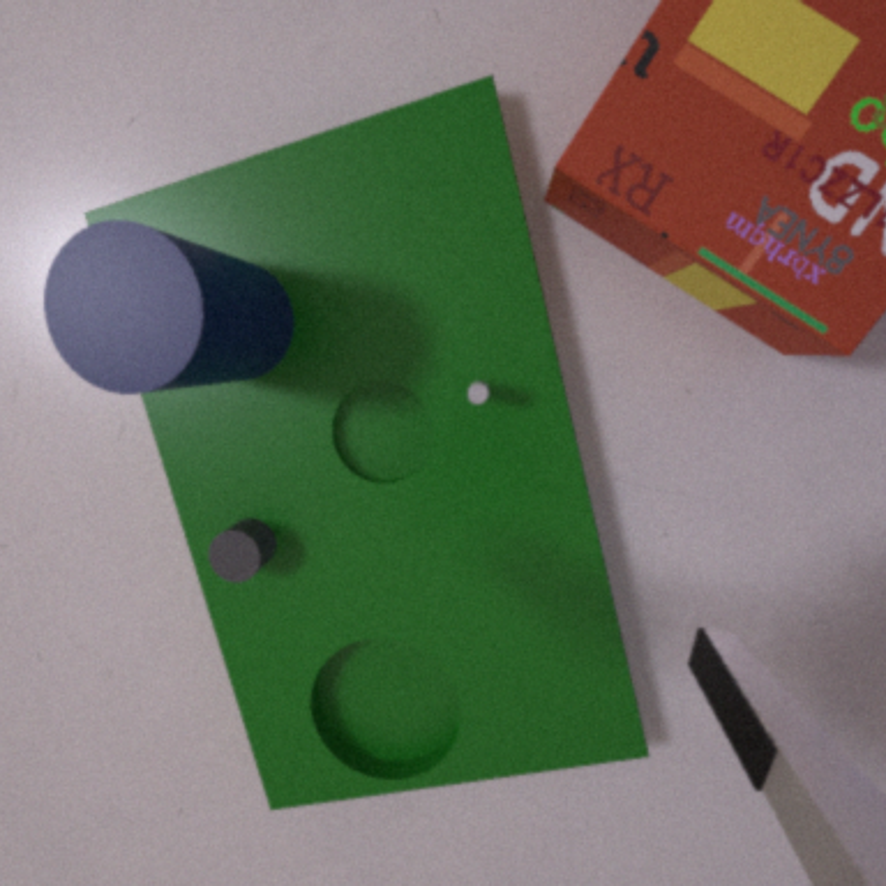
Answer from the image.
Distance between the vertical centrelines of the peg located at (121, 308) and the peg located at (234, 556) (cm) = 7.3
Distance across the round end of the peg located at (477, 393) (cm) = 0.6
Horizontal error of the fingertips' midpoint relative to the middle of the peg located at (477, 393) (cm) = 3.7
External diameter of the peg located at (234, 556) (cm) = 1.7
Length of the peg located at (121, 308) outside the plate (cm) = 6.1
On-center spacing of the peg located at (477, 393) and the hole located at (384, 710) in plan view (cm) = 11.4
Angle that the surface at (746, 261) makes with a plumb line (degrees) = 90
